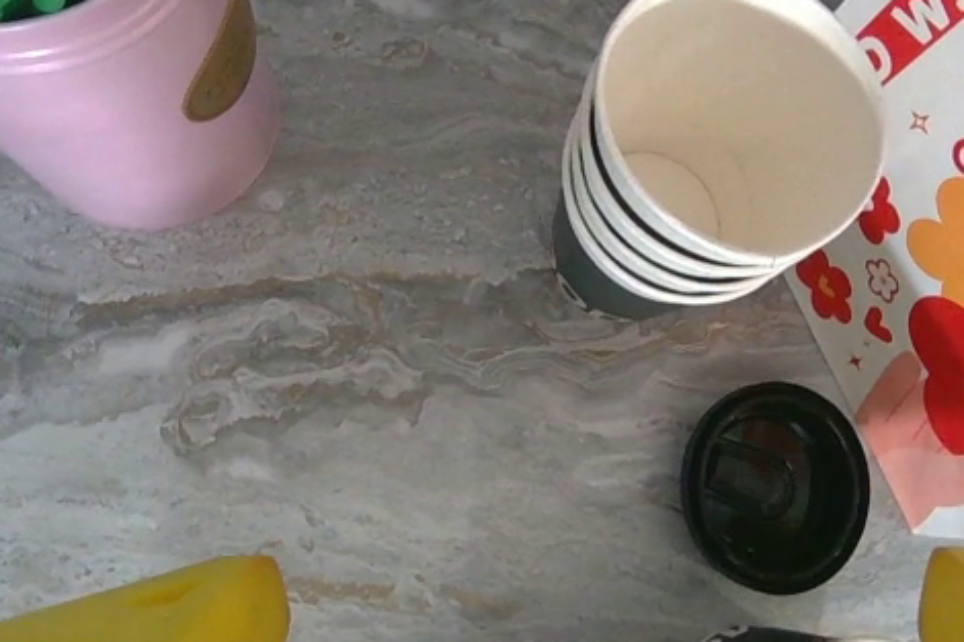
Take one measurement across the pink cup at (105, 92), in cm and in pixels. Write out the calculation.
Real size ≈ 9.8 cm
Edge pixels: (9, 157), (246, 0)
Apparent size = √((246 - 9)² + (157 - 0)²) = 284 px
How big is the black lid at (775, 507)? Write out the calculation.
Real size ≈ 8.9 cm
Edge pixels: (775, 382), (775, 593)
Apparent size = 593 - 382 = 211 px
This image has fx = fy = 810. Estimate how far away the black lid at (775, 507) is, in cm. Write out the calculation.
Distance from the camera = focal length · real size / apparent size = 810 · 8.9 / 211 = 34.2 cm
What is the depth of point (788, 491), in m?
0.37
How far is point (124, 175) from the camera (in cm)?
28.7
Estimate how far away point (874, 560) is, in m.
0.37
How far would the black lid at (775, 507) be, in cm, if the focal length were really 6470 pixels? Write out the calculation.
Distance from the camera = focal length · real size / apparent size = 6470 · 8.9 / 211 = 272.9 cm
